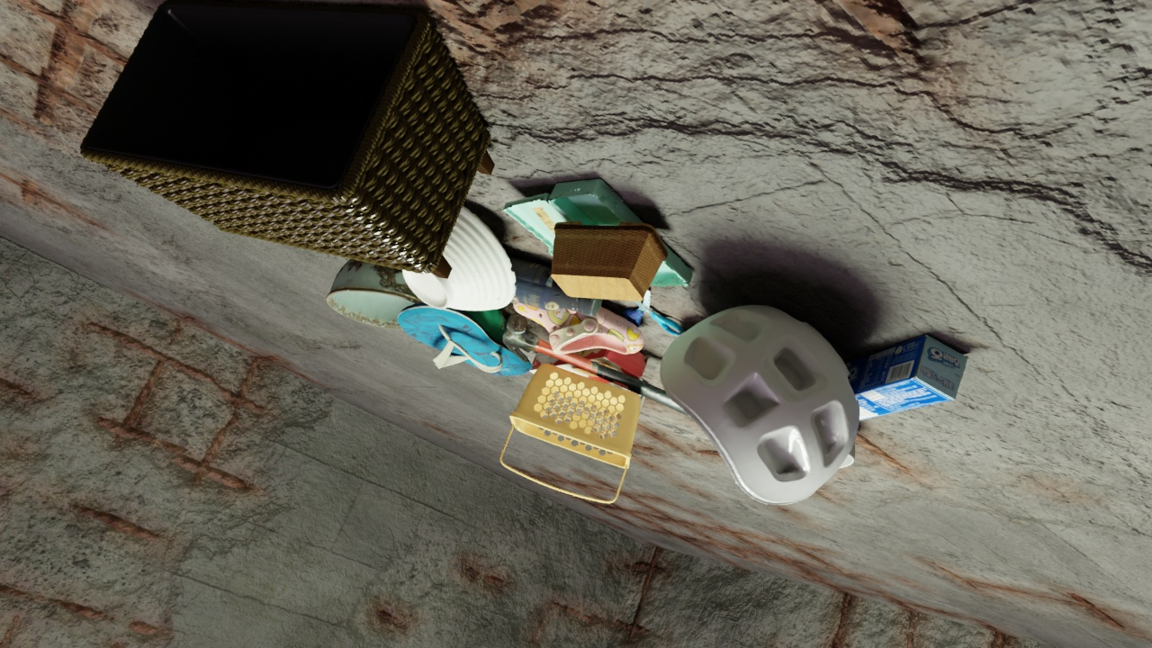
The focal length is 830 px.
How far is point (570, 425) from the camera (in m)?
1.167
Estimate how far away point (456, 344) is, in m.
1.211
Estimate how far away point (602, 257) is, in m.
0.821
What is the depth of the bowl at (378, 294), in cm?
120.7
